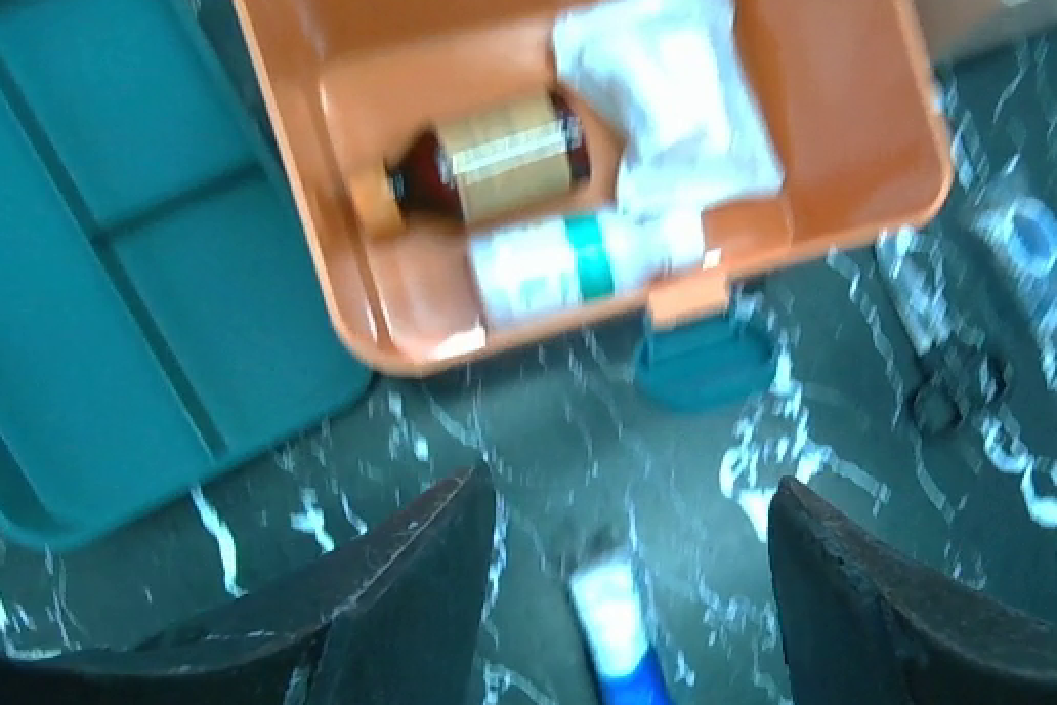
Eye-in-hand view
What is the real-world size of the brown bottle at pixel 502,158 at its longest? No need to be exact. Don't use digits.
Ninety-seven millimetres.
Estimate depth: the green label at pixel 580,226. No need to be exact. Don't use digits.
Three hundred thirty-six millimetres.
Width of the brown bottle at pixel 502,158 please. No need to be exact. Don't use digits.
Forty-two millimetres.
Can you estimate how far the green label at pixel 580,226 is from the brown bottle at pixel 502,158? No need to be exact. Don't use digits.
Forty-two millimetres.
